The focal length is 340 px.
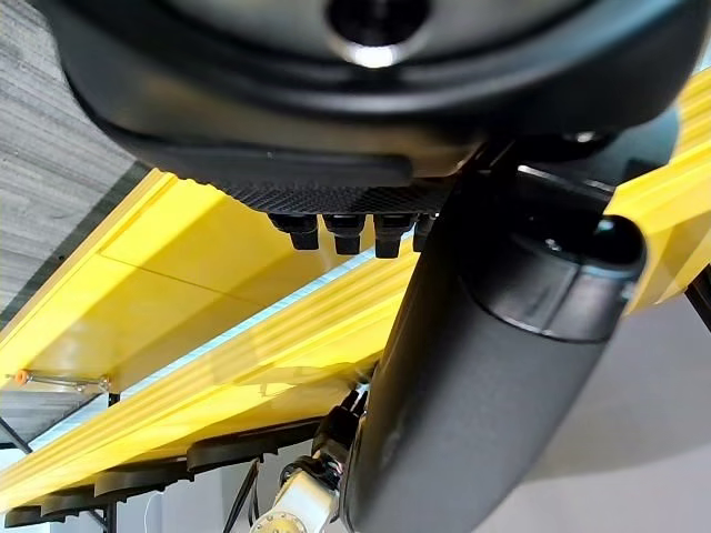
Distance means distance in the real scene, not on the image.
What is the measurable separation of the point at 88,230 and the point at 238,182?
3.257ft

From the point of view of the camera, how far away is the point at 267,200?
85 mm

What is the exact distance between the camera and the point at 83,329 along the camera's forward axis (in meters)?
0.829

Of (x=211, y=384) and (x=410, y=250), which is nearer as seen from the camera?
(x=410, y=250)

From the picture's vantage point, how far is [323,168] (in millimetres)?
61

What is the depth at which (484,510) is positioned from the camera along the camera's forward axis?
8.6 cm

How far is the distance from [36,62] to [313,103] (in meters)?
0.779

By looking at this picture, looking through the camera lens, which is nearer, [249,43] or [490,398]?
[249,43]

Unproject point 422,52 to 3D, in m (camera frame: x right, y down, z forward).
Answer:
(0.006, -0.028, 0.041)

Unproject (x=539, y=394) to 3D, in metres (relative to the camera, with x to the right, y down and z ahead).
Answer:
(0.031, 0.022, 0.062)

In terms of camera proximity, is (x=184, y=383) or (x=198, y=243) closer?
(x=184, y=383)

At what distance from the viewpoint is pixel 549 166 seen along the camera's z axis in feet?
0.182

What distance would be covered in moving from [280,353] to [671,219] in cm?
34.6

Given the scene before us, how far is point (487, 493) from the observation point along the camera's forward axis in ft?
0.268

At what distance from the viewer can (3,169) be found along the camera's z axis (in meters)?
0.644

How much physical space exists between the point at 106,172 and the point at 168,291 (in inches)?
10.98

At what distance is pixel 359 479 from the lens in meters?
0.110
